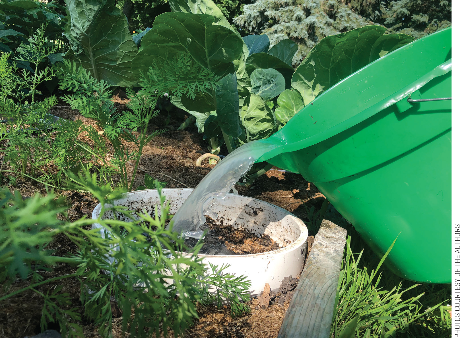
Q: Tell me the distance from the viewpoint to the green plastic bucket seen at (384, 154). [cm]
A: 47.4
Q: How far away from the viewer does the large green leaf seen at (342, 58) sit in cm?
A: 75.0
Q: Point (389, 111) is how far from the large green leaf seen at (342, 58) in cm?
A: 32.6
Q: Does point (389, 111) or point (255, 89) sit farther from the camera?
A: point (255, 89)
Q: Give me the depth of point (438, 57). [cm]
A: 54.6
